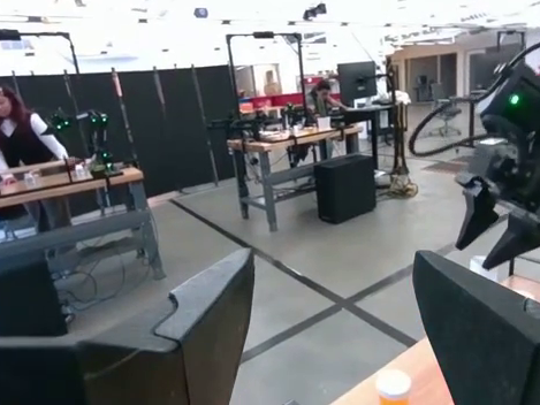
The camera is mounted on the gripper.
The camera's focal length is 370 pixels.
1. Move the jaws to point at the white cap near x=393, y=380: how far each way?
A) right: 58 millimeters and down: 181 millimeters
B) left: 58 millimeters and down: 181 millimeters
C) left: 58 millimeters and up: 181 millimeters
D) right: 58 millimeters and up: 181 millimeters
A)
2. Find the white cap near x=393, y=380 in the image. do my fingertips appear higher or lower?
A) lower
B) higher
B)
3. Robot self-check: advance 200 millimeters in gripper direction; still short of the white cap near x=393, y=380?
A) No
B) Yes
A)
